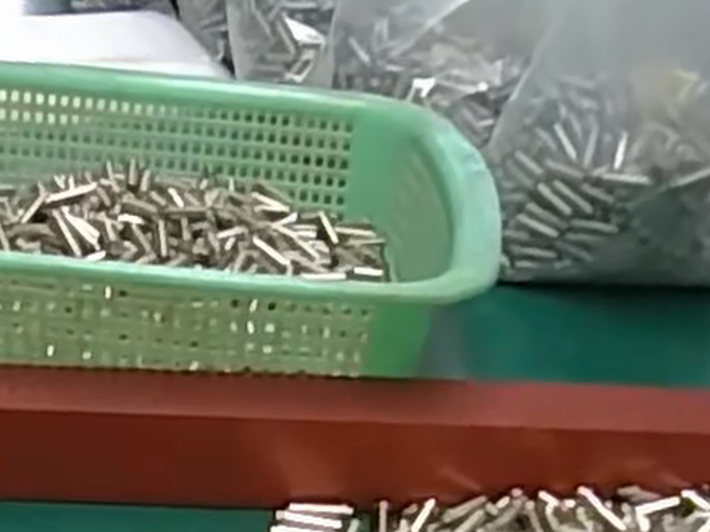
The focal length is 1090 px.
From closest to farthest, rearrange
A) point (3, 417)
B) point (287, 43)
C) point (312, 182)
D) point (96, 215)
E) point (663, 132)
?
point (3, 417) < point (96, 215) < point (663, 132) < point (312, 182) < point (287, 43)

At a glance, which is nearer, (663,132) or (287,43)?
(663,132)

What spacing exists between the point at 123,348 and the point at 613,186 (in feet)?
0.776

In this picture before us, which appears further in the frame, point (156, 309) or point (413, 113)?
point (413, 113)

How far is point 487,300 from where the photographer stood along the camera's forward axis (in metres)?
0.541

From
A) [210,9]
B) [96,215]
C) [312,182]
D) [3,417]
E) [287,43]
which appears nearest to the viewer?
[3,417]

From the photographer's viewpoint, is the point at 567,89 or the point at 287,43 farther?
the point at 287,43

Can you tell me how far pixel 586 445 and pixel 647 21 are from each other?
0.312 m

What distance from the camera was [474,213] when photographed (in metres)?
0.415

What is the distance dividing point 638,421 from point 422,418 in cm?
7.2

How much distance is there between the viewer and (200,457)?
359mm

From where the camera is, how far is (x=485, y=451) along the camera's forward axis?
370mm

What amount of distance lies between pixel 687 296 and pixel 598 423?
187mm

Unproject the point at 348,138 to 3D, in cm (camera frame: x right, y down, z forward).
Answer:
(-0.4, -6.3, 54.2)

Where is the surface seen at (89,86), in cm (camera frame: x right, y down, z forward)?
(-13.3, -9.0, 53.7)

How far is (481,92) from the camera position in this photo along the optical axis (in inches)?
22.83

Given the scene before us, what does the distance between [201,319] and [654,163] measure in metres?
0.226

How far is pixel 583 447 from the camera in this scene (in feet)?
1.226

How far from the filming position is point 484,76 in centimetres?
58.3

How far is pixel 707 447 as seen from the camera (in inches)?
14.89

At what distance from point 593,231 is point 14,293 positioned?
0.271 metres

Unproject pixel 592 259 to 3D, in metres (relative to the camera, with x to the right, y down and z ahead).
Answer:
(0.109, -0.003, 0.521)

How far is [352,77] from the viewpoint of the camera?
576mm
